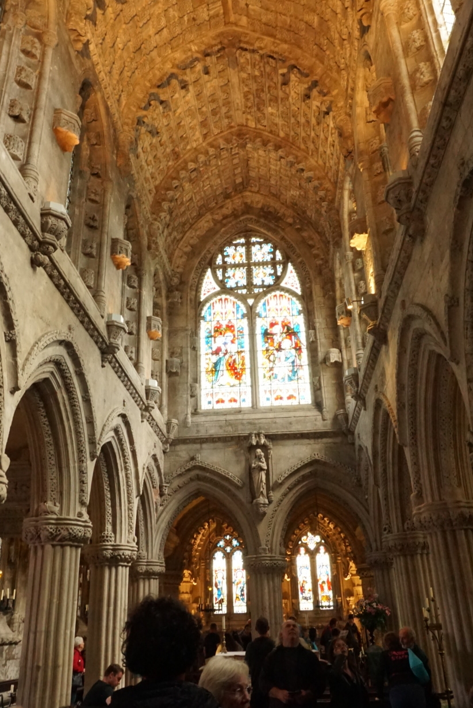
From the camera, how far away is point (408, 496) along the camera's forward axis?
1336cm

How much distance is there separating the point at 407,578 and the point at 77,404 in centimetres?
728

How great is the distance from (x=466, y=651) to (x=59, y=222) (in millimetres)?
7949

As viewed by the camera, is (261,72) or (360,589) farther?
(360,589)

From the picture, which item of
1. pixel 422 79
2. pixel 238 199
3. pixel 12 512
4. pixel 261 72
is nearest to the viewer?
pixel 422 79

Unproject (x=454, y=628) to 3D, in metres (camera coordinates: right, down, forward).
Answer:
(2.91, 3.66, 8.89)

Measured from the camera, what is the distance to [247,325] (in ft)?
67.2

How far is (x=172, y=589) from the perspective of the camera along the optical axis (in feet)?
71.4

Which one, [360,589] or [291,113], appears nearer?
[291,113]

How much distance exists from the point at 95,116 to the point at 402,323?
775cm

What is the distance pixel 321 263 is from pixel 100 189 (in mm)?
8979

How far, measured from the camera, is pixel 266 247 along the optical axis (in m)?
21.6

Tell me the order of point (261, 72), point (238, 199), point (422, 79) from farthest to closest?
point (238, 199), point (261, 72), point (422, 79)

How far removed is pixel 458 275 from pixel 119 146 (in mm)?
9299

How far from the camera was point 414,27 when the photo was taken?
987 centimetres

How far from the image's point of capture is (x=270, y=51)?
15302mm

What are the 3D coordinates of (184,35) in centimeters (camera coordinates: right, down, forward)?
(-120, -733, 1478)

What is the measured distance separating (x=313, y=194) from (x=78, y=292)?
10334 millimetres

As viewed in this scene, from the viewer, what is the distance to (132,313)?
51.9 ft

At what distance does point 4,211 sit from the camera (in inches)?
316

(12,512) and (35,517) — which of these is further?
(12,512)

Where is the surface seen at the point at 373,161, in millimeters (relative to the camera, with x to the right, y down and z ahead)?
(2757, -3867, 12993)

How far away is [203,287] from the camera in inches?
832
